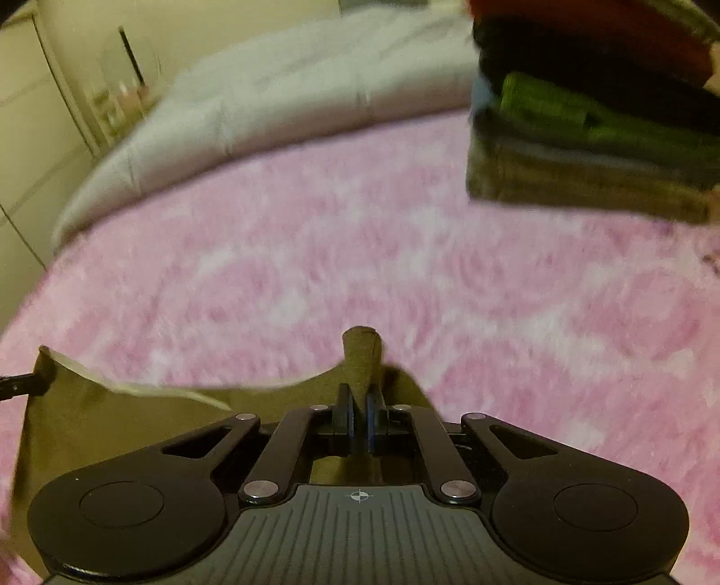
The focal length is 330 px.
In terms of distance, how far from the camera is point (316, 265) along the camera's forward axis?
33.6 centimetres

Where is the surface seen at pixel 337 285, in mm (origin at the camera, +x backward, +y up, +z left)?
(-309, 26, 16)

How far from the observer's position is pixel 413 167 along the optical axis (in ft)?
1.350

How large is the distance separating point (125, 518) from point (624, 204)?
1.274 ft

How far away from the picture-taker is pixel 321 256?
0.343m

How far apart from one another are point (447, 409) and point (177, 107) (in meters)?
1.277

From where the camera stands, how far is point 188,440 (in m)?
0.077

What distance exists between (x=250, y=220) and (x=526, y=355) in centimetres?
37.6

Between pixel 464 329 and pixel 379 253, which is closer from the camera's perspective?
pixel 464 329

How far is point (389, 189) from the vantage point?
39.4 centimetres

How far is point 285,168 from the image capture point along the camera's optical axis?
0.516 metres

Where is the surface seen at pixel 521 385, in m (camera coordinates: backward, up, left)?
(-0.196, -0.046, -0.107)

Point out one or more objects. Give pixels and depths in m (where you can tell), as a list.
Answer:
- cloth (113, 423)
- bedspread (360, 252): 0.331 m

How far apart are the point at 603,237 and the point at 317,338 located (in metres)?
0.275

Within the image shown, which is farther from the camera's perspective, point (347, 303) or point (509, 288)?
point (347, 303)

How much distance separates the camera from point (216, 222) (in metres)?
0.459

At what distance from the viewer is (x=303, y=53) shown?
2.762 ft

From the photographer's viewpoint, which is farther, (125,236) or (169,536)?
(125,236)
